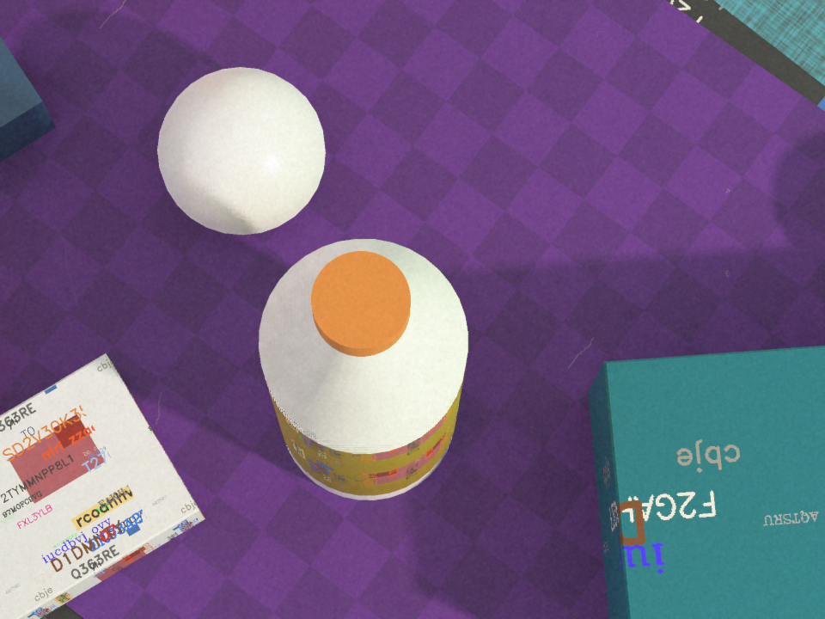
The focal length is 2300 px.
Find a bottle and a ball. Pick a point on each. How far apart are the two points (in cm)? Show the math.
Bottle: pixel (364, 366), depth ≈ 71.3 cm
Ball: pixel (241, 150), depth ≈ 85.4 cm
Offset in the image plane ≈ 9.1 cm
Depth offset = 85.4 − 71.3 = 14.1 cm
Distance = √(offset in the image plane² + depth offset²) = √(9.1² + 14.1²) = 16.8 cm
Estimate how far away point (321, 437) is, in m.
0.749
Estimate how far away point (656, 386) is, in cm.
83.1
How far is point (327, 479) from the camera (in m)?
0.854
